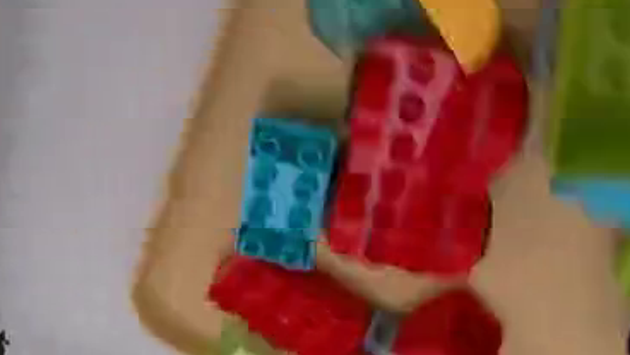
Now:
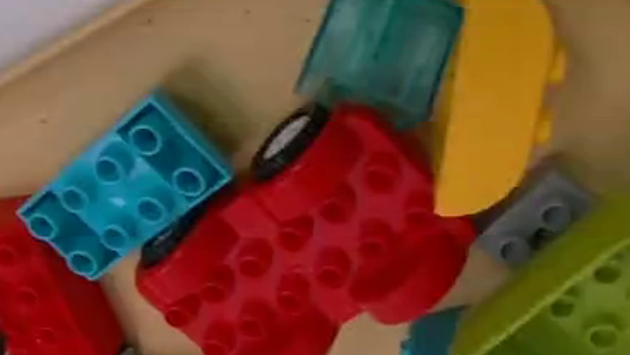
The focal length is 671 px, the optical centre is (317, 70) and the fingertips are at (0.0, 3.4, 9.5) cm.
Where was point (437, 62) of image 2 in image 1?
out of view
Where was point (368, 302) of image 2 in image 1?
[480, 163]
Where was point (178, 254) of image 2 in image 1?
[339, 210]
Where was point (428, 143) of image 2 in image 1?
[439, 28]
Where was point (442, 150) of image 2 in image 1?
[439, 24]
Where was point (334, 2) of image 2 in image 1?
out of view
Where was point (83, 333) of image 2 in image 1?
[330, 311]
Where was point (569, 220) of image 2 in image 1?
[562, 8]
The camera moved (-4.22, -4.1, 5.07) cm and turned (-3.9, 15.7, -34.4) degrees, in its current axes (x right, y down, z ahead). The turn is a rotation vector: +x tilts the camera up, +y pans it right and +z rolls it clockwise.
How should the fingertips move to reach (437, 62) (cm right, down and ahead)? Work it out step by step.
Match in image 1: out of view, so can't triangulate
Estimated depth ≈ 16.6 cm
Right of the camera = (x - centre x) · depth / focal length = (437 - 317) · 16.6 / 671 = 3.0 cm
Down from the camera = (y - centre y) · depth / focal length = (62 - 70) · 16.6 / 671 = -0.2 cm
From the fingertips = (right, down, depth) - fingertips = (3.0, -0.2, 16.6) - (0.0, 3.4, 9.5) = (3.0, -3.6, 7.1) cm
Would the fingertips close on that exact spot? no
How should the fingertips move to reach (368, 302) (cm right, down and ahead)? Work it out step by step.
Match in image 1: (480, 163)
Lens distortion: small
With the camera's turn undone = (480, 163) rotated by (3.9, -15.7, 34.4) degrees = (238, 139)
Disparity in y = 139 - 302 = -163 px
Pixels from centre = 139 - 70 = 69 px
Depth = (focal length · move down - pixels from centre · move ahead) / disparity = (671 · (-4.1) - 69 · 5.07) / (-163) = (-2751.1 - 349.83) / (-163) = -3100.93 / (-163) = 19.0 cm
Right of the camera = (x - centre x) · depth / focal length = (368 - 317) · 19.0 / 671 = 1.4 cm
Down from the camera = (y - centre y) · depth / focal length = (302 - 70) · 19.0 / 671 = 6.6 cm
From the fingertips = (right, down, depth) - fingertips = (1.4, 6.6, 19.0) - (0.0, 3.4, 9.5) = (1.4, 3.2, 9.5) cm
Would the fingertips close on that exact spot? no
